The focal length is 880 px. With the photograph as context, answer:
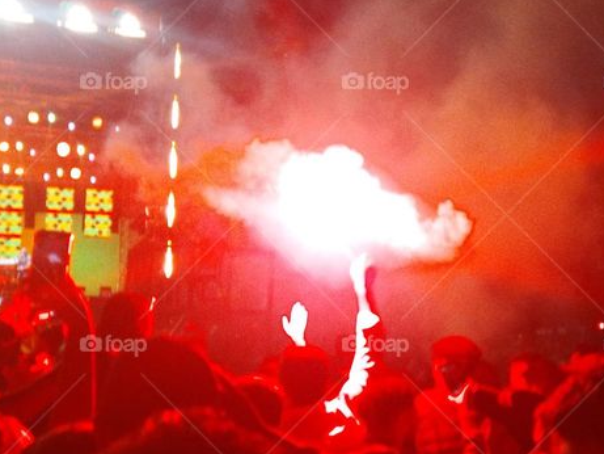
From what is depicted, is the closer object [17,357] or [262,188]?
[17,357]

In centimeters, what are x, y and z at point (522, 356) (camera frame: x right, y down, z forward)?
(132, 77, 519)

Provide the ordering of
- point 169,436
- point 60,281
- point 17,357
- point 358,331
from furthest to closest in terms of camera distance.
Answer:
point 17,357 > point 358,331 > point 60,281 > point 169,436

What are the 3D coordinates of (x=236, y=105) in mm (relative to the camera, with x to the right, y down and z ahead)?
(-1136, -2119, 15484)

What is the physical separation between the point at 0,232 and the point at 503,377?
11.4 m

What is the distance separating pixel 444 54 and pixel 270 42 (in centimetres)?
288

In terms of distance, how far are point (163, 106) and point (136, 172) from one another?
9.50ft

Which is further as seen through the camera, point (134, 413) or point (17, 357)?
point (17, 357)

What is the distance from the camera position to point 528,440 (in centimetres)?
409

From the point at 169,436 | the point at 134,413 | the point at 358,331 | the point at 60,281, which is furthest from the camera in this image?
the point at 358,331

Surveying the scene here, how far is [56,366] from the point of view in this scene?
406 cm

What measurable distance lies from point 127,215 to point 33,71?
11.8 ft

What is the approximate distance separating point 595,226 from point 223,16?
727 centimetres

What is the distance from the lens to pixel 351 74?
12472mm

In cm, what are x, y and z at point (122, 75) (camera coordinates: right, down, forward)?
(-356, -301, 1775)

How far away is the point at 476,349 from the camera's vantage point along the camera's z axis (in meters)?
5.30

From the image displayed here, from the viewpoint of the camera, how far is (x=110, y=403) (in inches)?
110

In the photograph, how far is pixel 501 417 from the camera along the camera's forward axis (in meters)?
4.27

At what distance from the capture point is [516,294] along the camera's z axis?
50.6 ft

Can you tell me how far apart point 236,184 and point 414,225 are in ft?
12.2

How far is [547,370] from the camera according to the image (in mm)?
4894

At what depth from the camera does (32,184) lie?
19176 mm

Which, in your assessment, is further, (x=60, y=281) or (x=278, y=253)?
(x=278, y=253)
